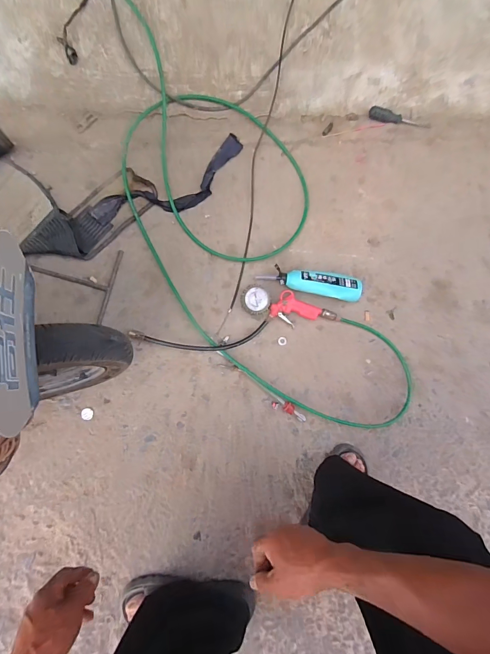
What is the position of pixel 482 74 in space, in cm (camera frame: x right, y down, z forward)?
(61.9, -66.1, 92.5)

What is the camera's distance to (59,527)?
30.84 inches

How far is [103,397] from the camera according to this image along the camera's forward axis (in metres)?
0.809

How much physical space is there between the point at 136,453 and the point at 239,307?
41.3cm

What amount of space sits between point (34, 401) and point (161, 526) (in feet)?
2.094

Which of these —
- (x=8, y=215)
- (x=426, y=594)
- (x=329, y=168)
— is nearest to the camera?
(x=426, y=594)

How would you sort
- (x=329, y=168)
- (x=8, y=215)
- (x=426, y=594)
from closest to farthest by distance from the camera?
(x=426, y=594)
(x=8, y=215)
(x=329, y=168)

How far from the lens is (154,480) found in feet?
2.666

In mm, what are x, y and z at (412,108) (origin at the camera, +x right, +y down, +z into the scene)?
(445, -580, 941)

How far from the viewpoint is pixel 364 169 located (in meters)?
0.910

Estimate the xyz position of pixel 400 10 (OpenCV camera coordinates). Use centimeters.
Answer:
(38.2, -78.0, 87.1)

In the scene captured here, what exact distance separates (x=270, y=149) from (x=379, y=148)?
29.5cm

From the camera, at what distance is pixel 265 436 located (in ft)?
2.759

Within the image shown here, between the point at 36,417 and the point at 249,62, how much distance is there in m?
0.960

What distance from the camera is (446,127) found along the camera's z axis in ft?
3.174

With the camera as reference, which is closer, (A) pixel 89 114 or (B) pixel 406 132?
(A) pixel 89 114

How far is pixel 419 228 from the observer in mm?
950

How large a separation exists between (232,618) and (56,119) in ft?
3.826

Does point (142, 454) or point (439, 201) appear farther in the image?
point (439, 201)

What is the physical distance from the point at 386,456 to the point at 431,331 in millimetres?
342

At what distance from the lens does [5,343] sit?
274 millimetres

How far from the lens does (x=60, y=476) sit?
2.596ft

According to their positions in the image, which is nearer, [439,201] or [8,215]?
[8,215]
